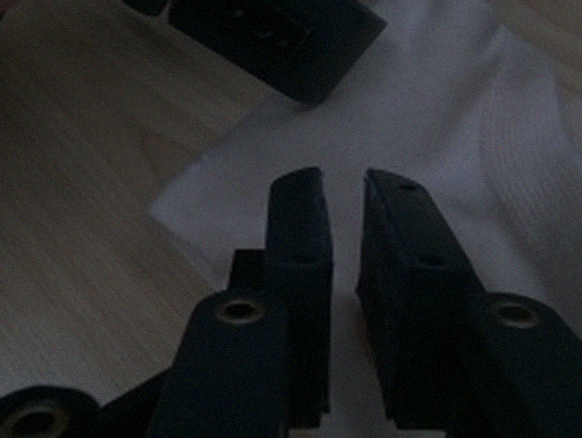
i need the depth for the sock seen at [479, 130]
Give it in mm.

Roughly 114 mm

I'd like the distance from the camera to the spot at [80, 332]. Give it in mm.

Roughly 135 mm

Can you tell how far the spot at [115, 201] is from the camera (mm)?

Roughly 152 mm

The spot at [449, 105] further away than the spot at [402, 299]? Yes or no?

Yes

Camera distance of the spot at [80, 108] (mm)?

Roughly 168 mm

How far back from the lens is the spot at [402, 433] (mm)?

Roughly 93 mm

